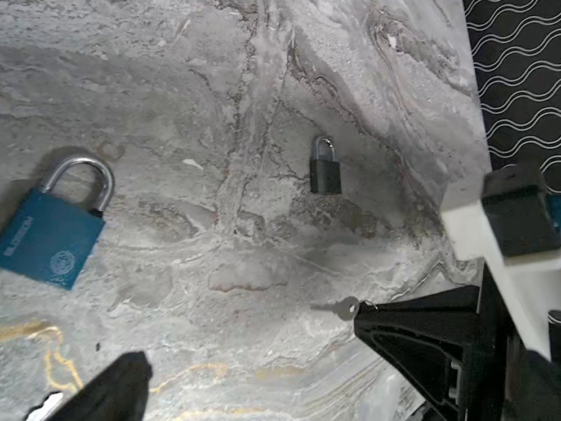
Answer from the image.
If a ripple spread out evenly in all directions from the camera, which object would it pass first, the silver shackle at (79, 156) or the dark padlock at (324, 168)?
Answer:
the silver shackle
Would a small rightward shift of the gripper, as seen by the wrist camera, take it toward or away from the silver shackle?
Answer:
away from
If the dark padlock at (324, 168) started tipping sideways toward the silver shackle, which side of the dark padlock at (324, 168), left or right as the camera sees it, would need a brace?
Answer:
left
If I tell a helper to swap the blue padlock at (45, 243) with the dark padlock at (324, 168), in which direction would they carry the dark padlock at (324, 168) across the image, left or right?
Answer:
left
Which way, right or left, should the blue padlock at (45, 243) be pushed, as seen from the camera, to bring it to the middle of the picture?
Answer:
right
Which of the dark padlock at (324, 168) or the blue padlock at (45, 243) survives longer if the picture is cropped downward from its top?
Answer:
the blue padlock
